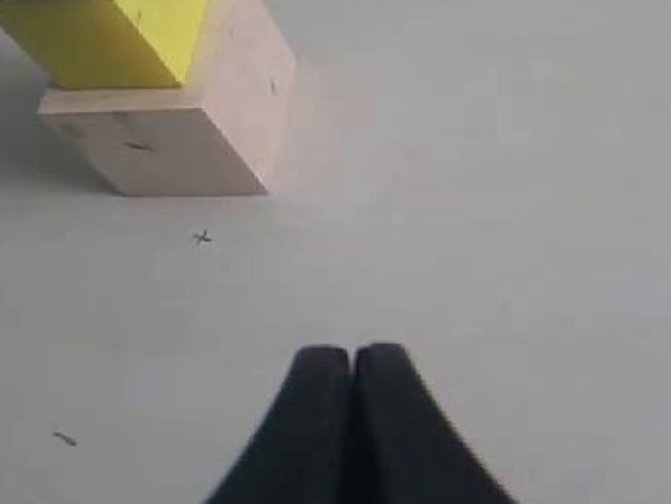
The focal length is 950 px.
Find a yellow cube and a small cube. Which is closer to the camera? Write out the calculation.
Yellow cube: at (132, 35), depth ≈ 36.7 cm
Small cube: at (209, 136), depth ≈ 40.9 cm
Comparison: 36.7 < 40.9
Closer to the camera: yellow cube
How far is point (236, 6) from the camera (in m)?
0.422
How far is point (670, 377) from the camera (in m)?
0.356
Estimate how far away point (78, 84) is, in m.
0.408
